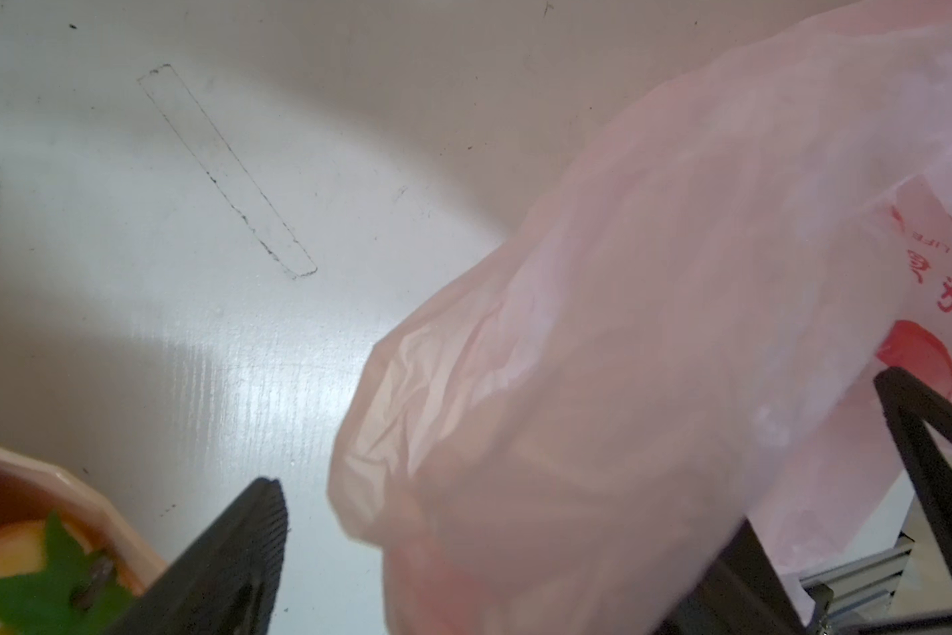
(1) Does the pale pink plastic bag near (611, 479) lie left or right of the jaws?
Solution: Relative to the gripper, the pale pink plastic bag near (611, 479) is on the right.
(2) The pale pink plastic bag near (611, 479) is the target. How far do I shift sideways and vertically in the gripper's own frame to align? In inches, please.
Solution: To center the pale pink plastic bag near (611, 479) on the tool axis, the gripper moves 2.3 inches right and 2.2 inches down.
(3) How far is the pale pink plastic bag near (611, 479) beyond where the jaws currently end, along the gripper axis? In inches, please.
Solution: The gripper's remaining advance to be level with the pale pink plastic bag near (611, 479) is 1.9 inches.
